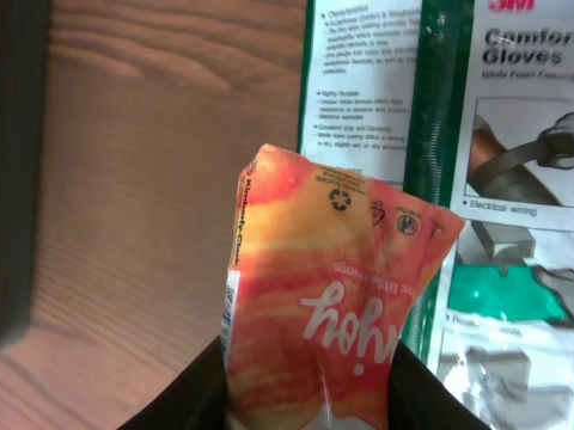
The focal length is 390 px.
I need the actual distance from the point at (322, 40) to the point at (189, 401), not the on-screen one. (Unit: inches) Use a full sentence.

A straight line from the point at (322, 40) to the point at (189, 401) would be 6.4 inches long.

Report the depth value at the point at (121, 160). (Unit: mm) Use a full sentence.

In camera coordinates, the point at (121, 160) has a depth of 244 millimetres.

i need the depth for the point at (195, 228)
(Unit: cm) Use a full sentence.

The distance between the lens and the point at (195, 228) is 22.7 centimetres.

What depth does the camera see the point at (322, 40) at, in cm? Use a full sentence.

In camera coordinates, the point at (322, 40) has a depth of 17.8 centimetres.

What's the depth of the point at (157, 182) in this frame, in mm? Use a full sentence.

The camera is separated from the point at (157, 182) by 235 millimetres.

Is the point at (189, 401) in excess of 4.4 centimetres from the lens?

Yes

